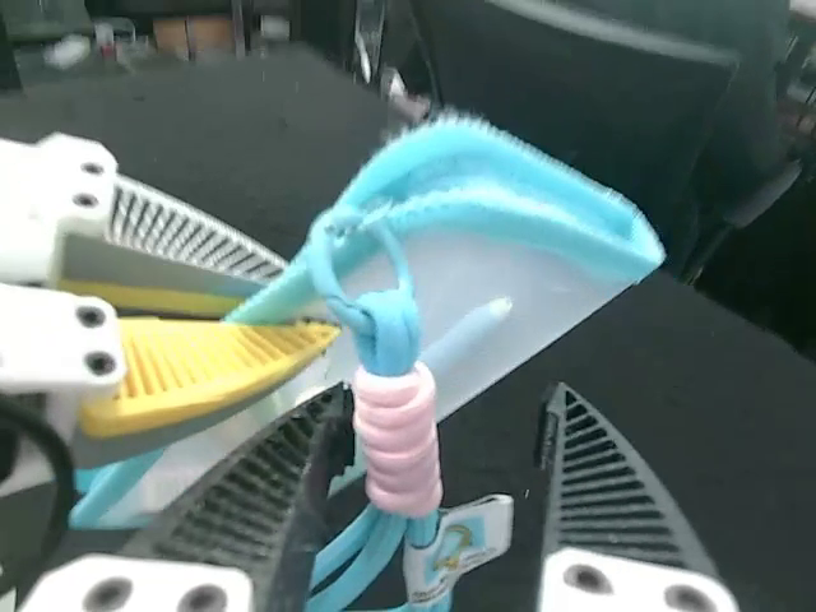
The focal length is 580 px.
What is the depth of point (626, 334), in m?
0.406
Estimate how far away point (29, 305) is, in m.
0.112
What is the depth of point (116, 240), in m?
0.145
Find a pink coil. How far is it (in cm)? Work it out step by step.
Location: (397, 440)
Endpoints: (392, 378), (401, 514)
Span in pixels = sqrt((401 - 392)**2 + (514 - 378)**2) = 136 px
Real span ~ 3.0 cm
Distance from the camera = focal length * real span / span in pixels = 580 * 3.0 / 136 = 12.8 cm
